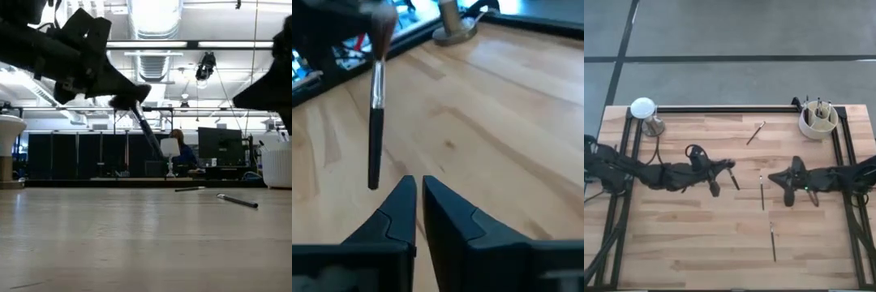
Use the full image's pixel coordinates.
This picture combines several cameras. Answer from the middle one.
### How far do you reckon the spot at (514, 105) is from the spot at (460, 83)? Answer in inches.
4.5 inches

### Camera-to-spot at (527, 100) range? Answer in inches.
14.3 inches

### please estimate depth for the spot at (460, 83)
Answer in inches.
17.5 inches

### Please tell me the depth of the spot at (359, 201) as seen from the camera. Answer in inches.
11.7 inches

### Is the spot at (538, 249) nearer to the point the photo was taken from than the spot at (490, 114)? Answer yes or no.
Yes

